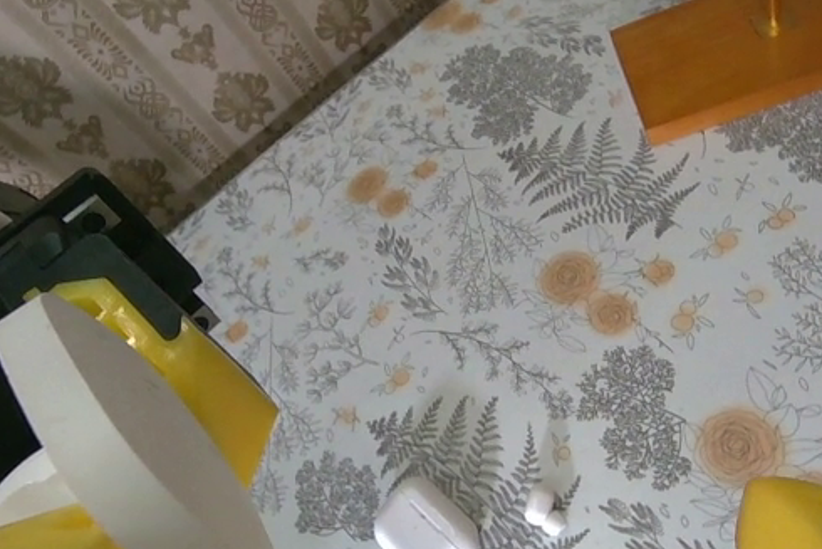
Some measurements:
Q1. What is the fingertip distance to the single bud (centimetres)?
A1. 27.1 cm

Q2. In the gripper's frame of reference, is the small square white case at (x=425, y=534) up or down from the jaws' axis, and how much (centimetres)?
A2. down 20.8 cm

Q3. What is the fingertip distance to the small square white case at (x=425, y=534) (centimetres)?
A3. 28.0 cm

